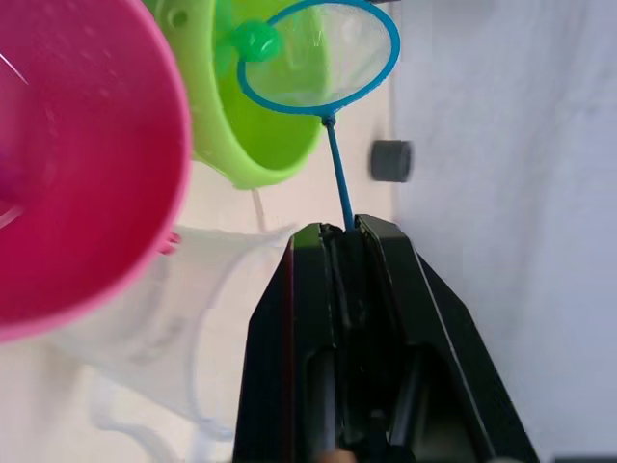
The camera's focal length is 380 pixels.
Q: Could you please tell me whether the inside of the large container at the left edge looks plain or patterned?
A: Plain
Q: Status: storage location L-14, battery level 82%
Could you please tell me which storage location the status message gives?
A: L-14
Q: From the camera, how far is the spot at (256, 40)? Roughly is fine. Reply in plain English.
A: Approximately 7 inches.
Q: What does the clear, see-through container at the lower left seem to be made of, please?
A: Clear plastic or glass
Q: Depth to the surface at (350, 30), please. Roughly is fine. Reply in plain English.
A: I'd estimate 7 inches.
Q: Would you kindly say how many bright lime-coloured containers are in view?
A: One
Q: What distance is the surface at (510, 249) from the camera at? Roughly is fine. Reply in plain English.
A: Depth: 25 inches.
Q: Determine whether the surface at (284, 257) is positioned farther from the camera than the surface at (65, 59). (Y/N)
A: N.
